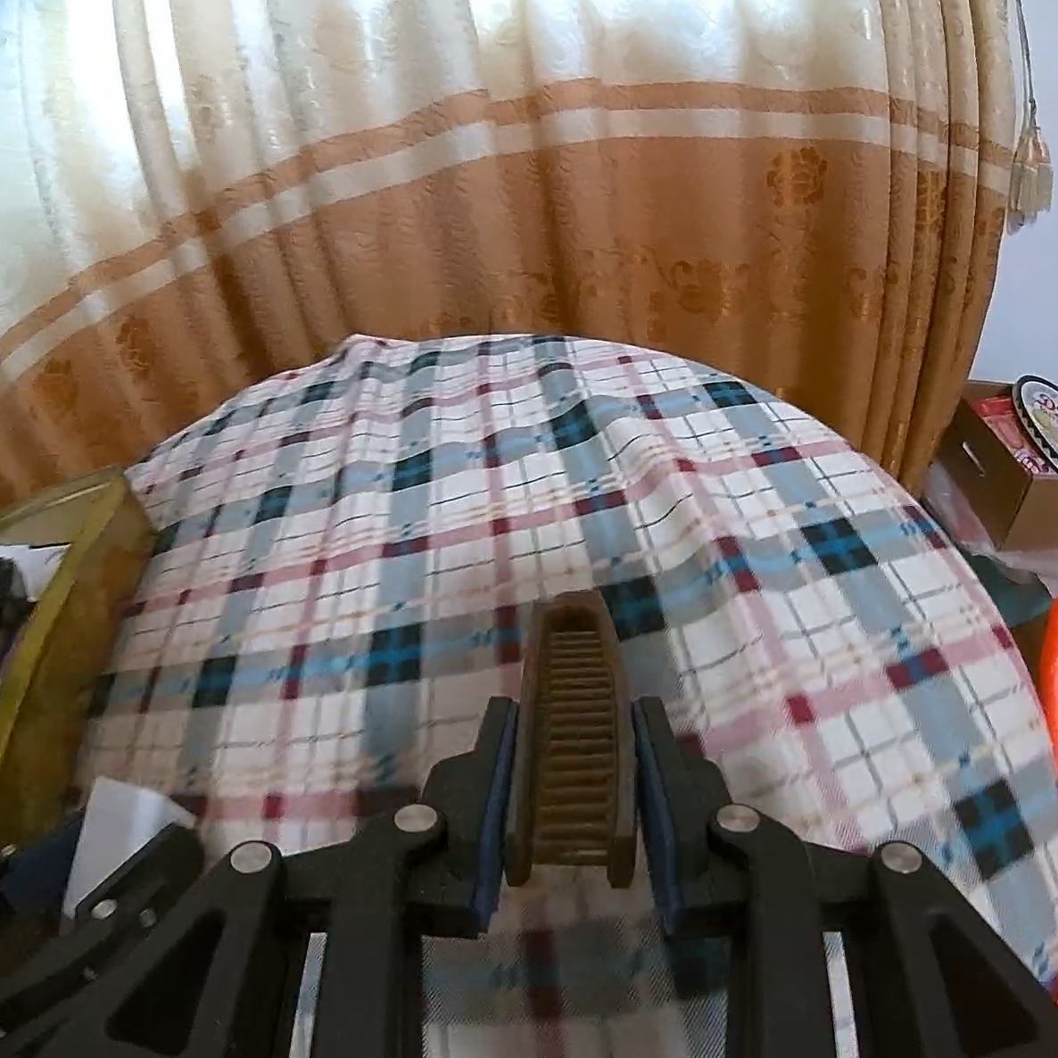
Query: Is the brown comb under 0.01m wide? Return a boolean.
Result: False
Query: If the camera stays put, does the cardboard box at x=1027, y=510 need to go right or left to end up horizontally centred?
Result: Left.
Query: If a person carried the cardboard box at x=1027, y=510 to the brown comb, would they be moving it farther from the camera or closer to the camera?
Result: Closer.
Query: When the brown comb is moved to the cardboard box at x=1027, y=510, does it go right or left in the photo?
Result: Right.
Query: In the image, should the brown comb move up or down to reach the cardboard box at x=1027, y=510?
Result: Up.
